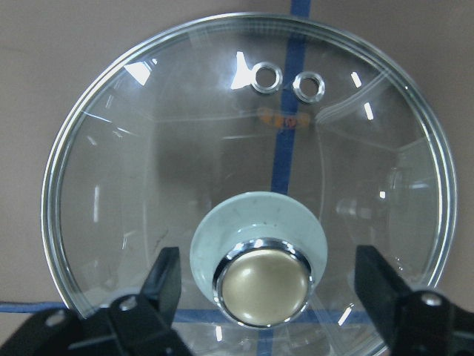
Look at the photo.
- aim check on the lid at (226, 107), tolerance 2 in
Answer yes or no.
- no
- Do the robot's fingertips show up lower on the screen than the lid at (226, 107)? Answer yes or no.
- yes
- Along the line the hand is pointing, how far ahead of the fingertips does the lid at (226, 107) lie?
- roughly 47 mm
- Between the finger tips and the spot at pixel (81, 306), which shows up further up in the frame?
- the finger tips
